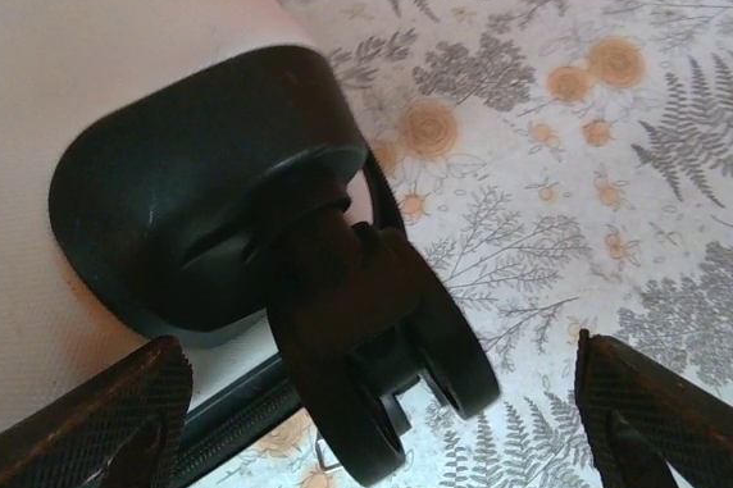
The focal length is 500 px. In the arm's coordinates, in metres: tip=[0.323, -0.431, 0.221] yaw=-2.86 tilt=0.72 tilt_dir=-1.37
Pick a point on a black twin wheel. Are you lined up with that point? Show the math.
Black twin wheel: pixel (387, 356)
Where the gripper would land if it went straight down: (376, 352)
Offset right in the picture ≈ 0.003 m
Offset up in the picture ≈ -0.001 m
Picture right, in the arm's axes = (cos(yaw), sin(yaw)) = (cos(-2.86), sin(-2.86)) = (-0.961, -0.278)
Picture up, in the arm's axes = (-sin(yaw), cos(yaw)) = (0.278, -0.961)
Move = offset right * picture right + offset up * picture up = 0.003 * (-0.961, -0.278) + (-0.001) * (0.278, -0.961) = (-0.003, 0.000) m
New position = tip + move = (0.323, -0.431) + (-0.003, 0.000) = (0.320, -0.431) m
Distance to move = sqrt((-0.003)^2 + 0.000^2) = 0.003 m
Lined up (within 0.02 m)? 0.003 < 0.02, so yes
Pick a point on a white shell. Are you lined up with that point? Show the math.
White shell: pixel (80, 36)
Where the gripper would land if it went straight down: (376, 352)
Offset right in the picture ≈ -0.068 m
Offset up in the picture ≈ 0.070 m
Picture right, in the arm's axes = (cos(yaw), sin(yaw)) = (cos(-2.86), sin(-2.86)) = (-0.961, -0.278)
Picture up, in the arm's axes = (-sin(yaw), cos(yaw)) = (0.278, -0.961)
Move = offset right * picture right + offset up * picture up = -0.068 * (-0.961, -0.278) + 0.070 * (0.278, -0.961) = (0.085, -0.048) m
New position = tip + move = (0.323, -0.431) + (0.085, -0.048) = (0.408, -0.479) m
Distance to move = sqrt(0.085^2 + (-0.048)^2) = 0.098 m
Lined up (within 0.02 m)? 0.098 >= 0.02, so no
